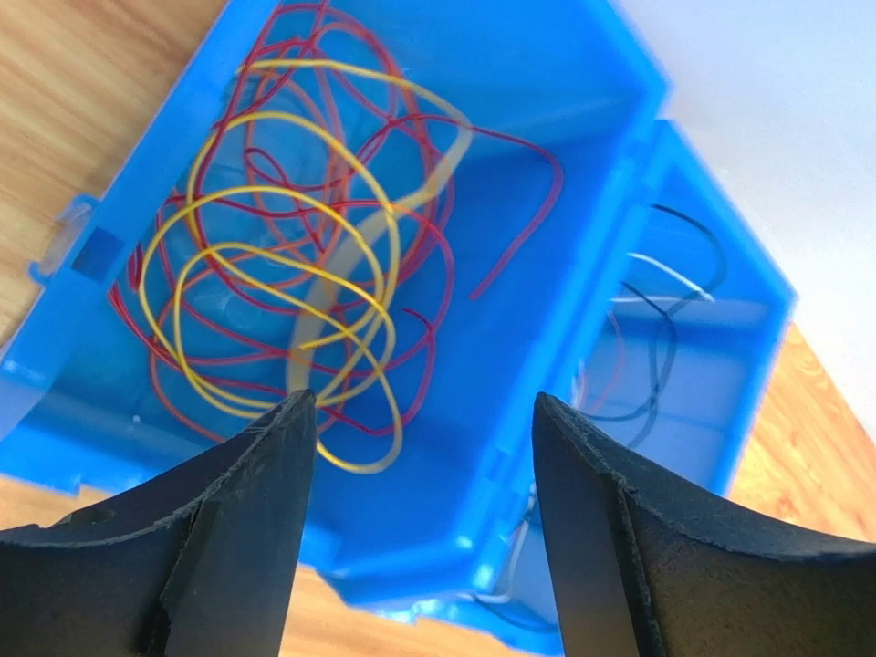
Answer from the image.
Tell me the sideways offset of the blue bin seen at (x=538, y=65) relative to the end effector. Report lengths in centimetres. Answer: right: 5 centimeters
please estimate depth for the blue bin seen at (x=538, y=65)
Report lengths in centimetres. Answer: about 25 centimeters
